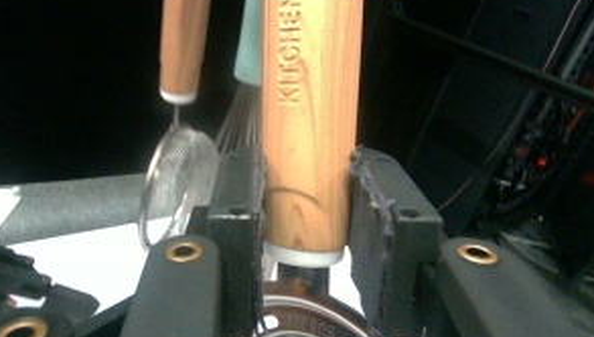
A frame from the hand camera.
1. Along the viewing direction, how far away is the handle @ 309,74?
about 9.6 centimetres
2. What's the camera depth reading for pixel 524,189?
about 181.5 centimetres
3. whats closer to the camera pixel 400,7 or pixel 132,5
pixel 132,5
4. What is the depth value of pixel 15,216?
about 117.9 centimetres
5. So how far away from us is pixel 39,157 in this picture?
about 124.1 centimetres
